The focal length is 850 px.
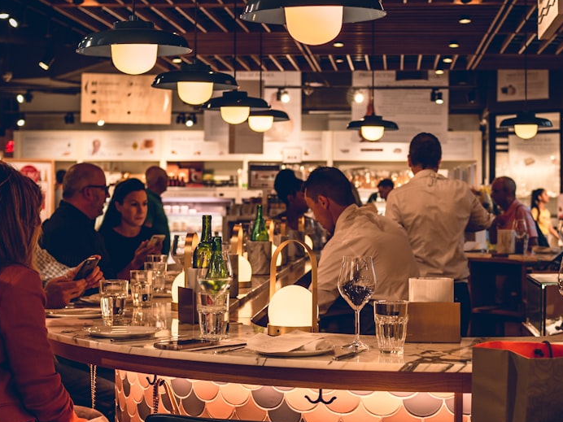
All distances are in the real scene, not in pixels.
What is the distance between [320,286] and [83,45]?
153cm

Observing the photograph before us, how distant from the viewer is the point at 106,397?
4.17m

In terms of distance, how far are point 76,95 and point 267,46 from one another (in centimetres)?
865

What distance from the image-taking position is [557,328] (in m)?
4.14

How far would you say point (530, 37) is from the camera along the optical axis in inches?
395

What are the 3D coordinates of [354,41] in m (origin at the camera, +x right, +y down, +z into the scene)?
(0.84, -1.96, 9.76)

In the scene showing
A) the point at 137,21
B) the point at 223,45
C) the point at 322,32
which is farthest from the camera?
the point at 223,45

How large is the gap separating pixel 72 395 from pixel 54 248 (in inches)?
48.1

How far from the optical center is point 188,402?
10.2ft

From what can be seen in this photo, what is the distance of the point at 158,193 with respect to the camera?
884cm

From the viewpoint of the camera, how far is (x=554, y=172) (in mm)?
13701

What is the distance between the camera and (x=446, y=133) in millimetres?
12612

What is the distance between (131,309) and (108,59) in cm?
1055

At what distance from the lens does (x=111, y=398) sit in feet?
13.8

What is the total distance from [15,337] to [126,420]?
112cm

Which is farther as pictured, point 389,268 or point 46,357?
point 389,268

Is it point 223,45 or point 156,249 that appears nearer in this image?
point 156,249

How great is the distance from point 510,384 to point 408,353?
0.82m

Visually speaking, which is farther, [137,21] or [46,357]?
[137,21]

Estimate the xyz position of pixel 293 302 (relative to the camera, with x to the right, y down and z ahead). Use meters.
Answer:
(0.04, 0.33, 3.04)

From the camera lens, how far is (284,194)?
7.29 meters

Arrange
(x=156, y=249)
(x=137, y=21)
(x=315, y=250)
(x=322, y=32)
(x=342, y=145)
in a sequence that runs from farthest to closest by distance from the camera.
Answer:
1. (x=342, y=145)
2. (x=315, y=250)
3. (x=156, y=249)
4. (x=137, y=21)
5. (x=322, y=32)

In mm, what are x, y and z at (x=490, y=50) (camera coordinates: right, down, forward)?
(2839, -2185, 11367)
